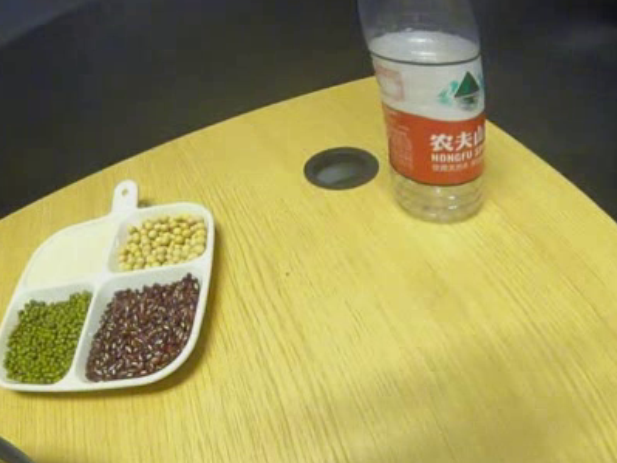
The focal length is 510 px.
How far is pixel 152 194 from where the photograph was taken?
1.357 feet

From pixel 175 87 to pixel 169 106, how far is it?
23mm

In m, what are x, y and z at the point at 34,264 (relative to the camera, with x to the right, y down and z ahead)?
(-0.210, 0.021, 0.345)

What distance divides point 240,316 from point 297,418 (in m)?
0.083

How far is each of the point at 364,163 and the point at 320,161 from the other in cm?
3.5

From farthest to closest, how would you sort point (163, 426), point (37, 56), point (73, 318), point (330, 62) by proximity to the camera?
point (330, 62) → point (37, 56) → point (73, 318) → point (163, 426)

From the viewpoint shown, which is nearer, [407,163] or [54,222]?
[407,163]

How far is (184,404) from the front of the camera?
240mm

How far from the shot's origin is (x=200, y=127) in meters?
0.493

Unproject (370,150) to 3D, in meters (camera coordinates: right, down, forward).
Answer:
(0.052, -0.075, 0.400)

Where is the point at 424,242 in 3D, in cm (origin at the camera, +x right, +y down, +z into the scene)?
(7.2, 0.4, 30.7)

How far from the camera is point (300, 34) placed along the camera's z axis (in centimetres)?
47.2

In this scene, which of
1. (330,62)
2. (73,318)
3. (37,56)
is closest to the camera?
(73,318)

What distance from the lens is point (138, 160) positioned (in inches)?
18.72

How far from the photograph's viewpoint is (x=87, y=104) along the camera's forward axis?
1.439 feet

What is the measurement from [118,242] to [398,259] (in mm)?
193

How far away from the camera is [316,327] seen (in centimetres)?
26.8

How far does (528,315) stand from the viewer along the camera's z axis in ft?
0.827

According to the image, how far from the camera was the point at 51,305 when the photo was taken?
0.309 metres

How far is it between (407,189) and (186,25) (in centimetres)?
27.7

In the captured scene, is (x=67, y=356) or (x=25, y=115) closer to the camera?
(x=67, y=356)

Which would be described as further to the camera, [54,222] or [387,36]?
[54,222]

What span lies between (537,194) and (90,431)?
340 mm
